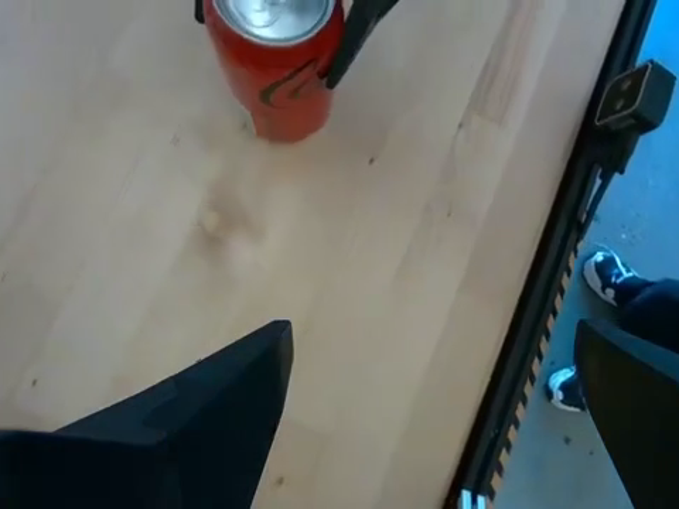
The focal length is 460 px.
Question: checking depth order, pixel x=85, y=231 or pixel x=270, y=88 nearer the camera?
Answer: Pixel x=270, y=88.

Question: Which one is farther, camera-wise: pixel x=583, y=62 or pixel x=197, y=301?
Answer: Pixel x=583, y=62.

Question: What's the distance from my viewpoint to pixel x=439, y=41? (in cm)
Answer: About 35.0 centimetres.

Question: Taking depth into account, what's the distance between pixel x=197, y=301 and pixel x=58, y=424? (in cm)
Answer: About 10.8 centimetres.

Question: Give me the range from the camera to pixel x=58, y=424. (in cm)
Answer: About 29.3 centimetres.

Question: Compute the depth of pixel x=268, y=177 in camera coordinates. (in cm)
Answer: About 32.3 centimetres.

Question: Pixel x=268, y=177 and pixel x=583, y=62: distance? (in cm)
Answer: About 28.1 centimetres.

